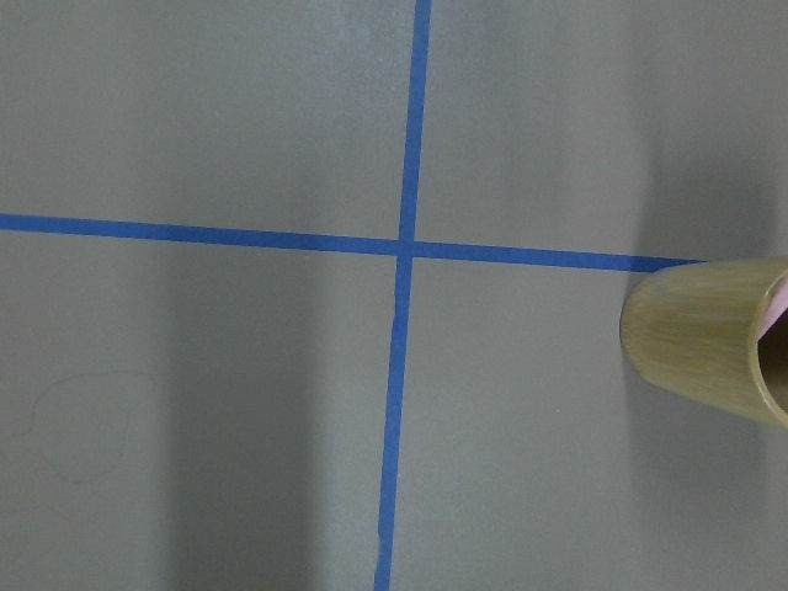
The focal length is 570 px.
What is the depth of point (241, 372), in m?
0.364
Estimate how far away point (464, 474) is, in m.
0.365
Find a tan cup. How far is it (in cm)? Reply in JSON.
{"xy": [691, 320], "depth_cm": 28.2}
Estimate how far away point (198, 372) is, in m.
0.363
